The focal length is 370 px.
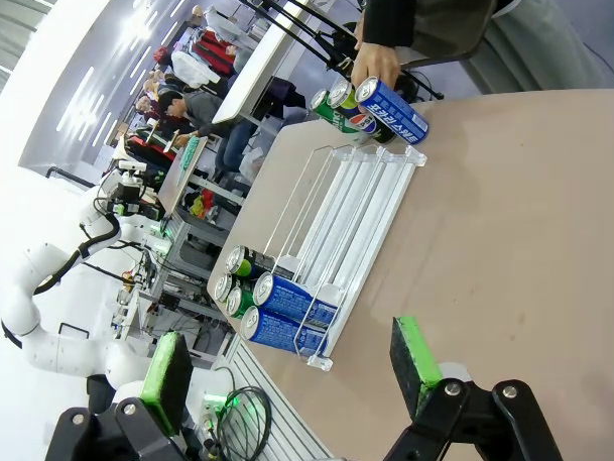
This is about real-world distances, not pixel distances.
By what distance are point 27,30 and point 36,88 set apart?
0.950m

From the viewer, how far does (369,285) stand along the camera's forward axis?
558 millimetres

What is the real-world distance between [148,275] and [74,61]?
248.3 centimetres

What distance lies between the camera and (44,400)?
2.004 m

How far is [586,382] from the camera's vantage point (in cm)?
25.2

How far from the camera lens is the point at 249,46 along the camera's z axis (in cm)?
387.0

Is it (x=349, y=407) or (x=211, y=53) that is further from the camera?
(x=211, y=53)

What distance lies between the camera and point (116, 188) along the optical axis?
2.893 ft

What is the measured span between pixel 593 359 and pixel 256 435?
82.2 centimetres

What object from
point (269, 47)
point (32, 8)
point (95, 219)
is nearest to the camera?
point (95, 219)

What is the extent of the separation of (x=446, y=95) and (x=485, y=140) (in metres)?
1.658

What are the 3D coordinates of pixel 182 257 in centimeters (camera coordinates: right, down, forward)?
(-92.8, 20.2, 262.4)

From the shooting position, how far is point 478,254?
0.423 meters

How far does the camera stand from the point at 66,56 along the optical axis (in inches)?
110.92

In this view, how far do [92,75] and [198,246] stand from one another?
7.793 feet

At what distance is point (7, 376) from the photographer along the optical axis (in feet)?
6.148

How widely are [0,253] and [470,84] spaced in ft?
11.626

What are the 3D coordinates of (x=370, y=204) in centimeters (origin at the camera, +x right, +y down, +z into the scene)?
(11.1, -4.6, 62.9)

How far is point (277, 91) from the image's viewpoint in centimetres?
333.3

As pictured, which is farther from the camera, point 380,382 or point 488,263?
point 380,382

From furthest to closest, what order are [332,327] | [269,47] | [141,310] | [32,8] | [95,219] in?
[32,8]
[141,310]
[269,47]
[95,219]
[332,327]

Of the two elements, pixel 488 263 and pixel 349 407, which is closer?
pixel 488 263

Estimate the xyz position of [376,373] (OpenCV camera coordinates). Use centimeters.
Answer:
(9.6, 19.7, 47.2)
